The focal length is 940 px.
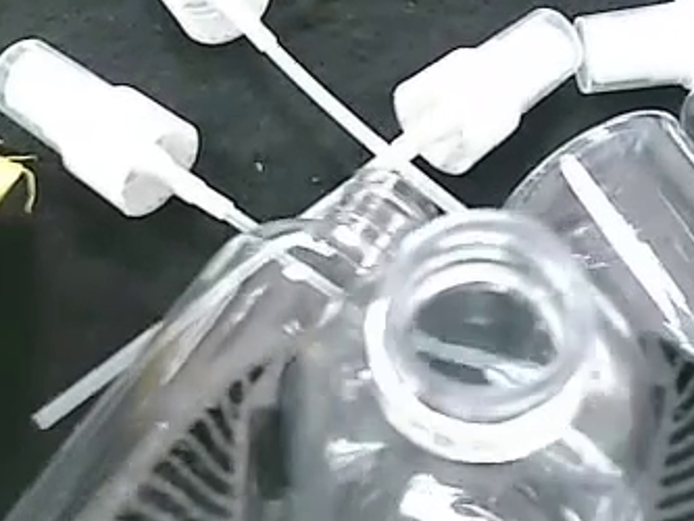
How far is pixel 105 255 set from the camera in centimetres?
20.5

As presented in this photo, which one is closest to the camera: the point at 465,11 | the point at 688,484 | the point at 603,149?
the point at 688,484

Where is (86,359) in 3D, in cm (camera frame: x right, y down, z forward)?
(-5.1, 2.0, 19.5)

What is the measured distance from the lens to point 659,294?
0.16 metres

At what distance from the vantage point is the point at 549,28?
20.3cm

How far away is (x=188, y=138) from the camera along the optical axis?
0.650ft

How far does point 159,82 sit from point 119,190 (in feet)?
0.14

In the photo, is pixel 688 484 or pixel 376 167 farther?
pixel 376 167

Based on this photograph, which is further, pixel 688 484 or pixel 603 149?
pixel 603 149

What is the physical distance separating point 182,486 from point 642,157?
0.334 feet

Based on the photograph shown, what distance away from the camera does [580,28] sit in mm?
208

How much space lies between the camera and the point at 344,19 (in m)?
0.23

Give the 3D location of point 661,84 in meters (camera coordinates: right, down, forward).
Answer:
(0.070, -0.039, 0.205)

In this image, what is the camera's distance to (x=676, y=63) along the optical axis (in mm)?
198

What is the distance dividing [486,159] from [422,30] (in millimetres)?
39

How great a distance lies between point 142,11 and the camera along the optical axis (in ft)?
0.76

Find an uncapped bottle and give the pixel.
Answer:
(459,482)

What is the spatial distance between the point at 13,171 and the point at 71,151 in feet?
0.04
